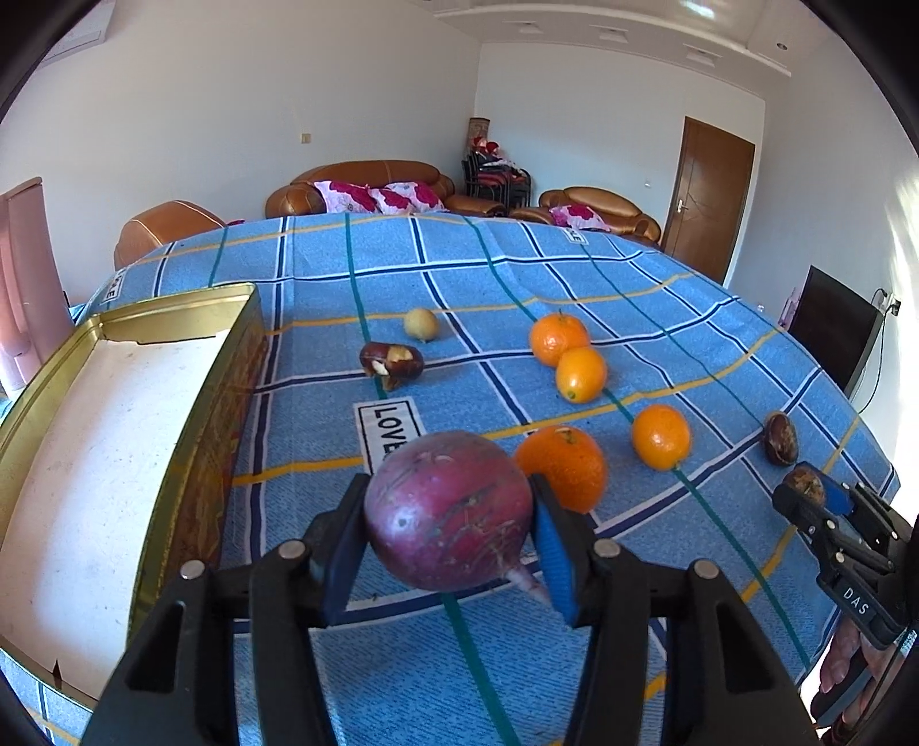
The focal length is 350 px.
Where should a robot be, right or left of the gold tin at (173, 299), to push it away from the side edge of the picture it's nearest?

Left.

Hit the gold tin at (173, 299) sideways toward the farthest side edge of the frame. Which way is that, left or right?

Right.

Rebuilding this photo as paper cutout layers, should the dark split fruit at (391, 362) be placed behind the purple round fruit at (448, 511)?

Yes.

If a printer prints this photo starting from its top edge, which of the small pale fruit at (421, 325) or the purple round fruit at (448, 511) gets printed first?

The small pale fruit.

